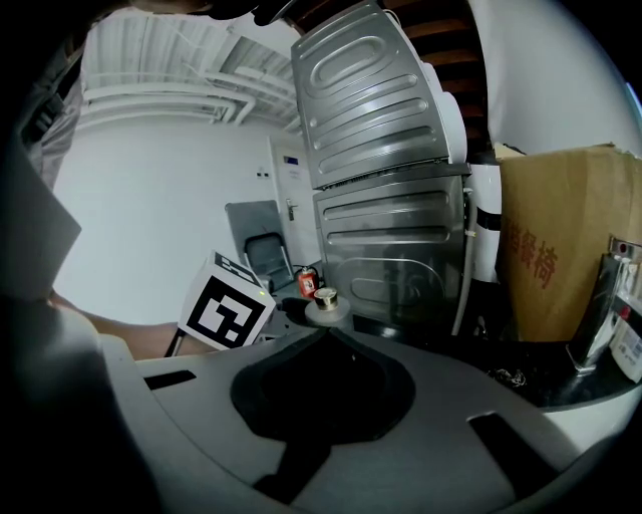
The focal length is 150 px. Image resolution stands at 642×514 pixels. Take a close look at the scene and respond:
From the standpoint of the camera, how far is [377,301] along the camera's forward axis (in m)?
0.53

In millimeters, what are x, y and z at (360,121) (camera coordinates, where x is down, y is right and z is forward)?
(-410, 104, 369)

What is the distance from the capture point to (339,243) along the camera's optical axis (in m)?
0.56

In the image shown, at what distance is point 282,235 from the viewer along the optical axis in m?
1.89

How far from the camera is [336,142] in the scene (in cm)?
43.7

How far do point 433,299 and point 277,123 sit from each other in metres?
2.85

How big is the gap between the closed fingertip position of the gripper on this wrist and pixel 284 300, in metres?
0.12

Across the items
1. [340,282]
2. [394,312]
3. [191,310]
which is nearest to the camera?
[191,310]

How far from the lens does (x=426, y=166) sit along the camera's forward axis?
32.2cm

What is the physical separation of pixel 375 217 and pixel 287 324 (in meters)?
0.40

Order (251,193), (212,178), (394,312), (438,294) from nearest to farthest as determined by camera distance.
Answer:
1. (438,294)
2. (394,312)
3. (212,178)
4. (251,193)

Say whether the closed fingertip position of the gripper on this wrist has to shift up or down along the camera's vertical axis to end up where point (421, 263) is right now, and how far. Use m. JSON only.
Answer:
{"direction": "up", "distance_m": 0.030}

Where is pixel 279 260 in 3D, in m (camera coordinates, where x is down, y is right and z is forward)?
(0.062, -0.594, 1.848)

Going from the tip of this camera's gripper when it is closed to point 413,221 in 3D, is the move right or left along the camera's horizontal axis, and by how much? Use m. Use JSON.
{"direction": "right", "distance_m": 0.251}

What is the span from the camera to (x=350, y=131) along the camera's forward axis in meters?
0.40

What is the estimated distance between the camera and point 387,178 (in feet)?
1.27

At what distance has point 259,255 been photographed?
5.332 feet

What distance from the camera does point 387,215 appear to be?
423 mm

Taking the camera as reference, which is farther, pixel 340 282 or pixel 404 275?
pixel 340 282

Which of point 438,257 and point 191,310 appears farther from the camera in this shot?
point 438,257

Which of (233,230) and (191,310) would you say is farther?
(233,230)

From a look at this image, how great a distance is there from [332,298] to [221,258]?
137 millimetres

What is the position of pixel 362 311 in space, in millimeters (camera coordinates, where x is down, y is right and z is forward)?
(228, 146, 586)

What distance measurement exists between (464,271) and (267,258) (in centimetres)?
175.5

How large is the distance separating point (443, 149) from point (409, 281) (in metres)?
0.39

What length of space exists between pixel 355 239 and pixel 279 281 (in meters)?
1.55

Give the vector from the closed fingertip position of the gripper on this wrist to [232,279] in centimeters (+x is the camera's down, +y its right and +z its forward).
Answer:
(-3.4, -6.8, 0.2)
